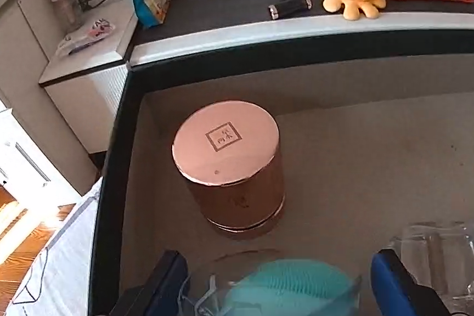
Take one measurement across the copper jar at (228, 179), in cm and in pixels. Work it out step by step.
Physical span ≈ 6.5 cm
Endpoints: (221, 101), (234, 235)
Span in the image = √((234 − 221)² + (235 − 101)²) = 135 px
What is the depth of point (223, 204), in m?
0.143
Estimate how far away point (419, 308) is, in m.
0.079
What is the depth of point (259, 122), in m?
0.146
